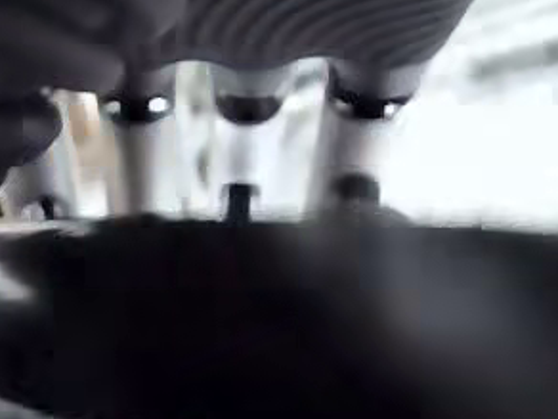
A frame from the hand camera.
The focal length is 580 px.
Seen from the camera, of the surface at (425, 335) and the surface at (234, 52) the further one is the surface at (234, 52).
